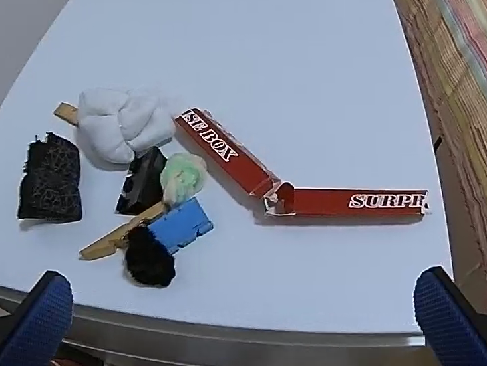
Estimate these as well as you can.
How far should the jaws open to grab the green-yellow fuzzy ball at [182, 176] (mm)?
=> 26 mm.
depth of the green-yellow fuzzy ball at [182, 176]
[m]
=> 0.234 m.
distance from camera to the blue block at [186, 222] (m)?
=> 0.226 m.
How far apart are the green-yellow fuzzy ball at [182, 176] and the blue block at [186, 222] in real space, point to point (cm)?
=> 2.6 cm.
